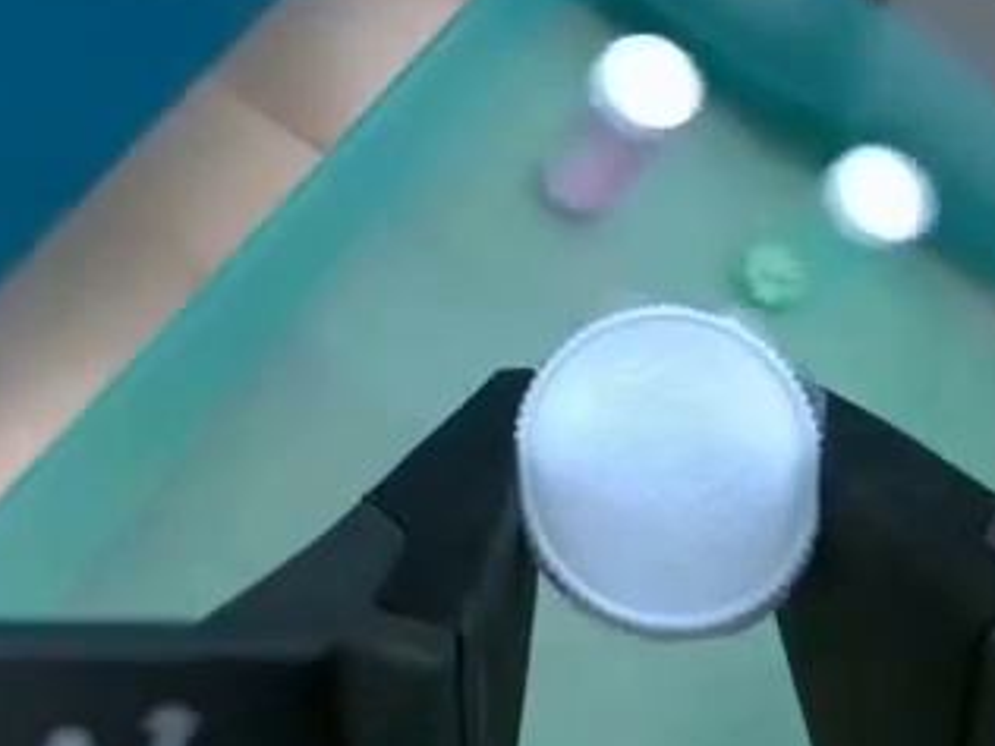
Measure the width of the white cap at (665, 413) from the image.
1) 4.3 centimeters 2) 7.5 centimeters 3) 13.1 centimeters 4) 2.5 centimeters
4) 2.5 centimeters

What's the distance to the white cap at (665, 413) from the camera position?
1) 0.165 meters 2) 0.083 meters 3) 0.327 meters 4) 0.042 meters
2) 0.083 meters

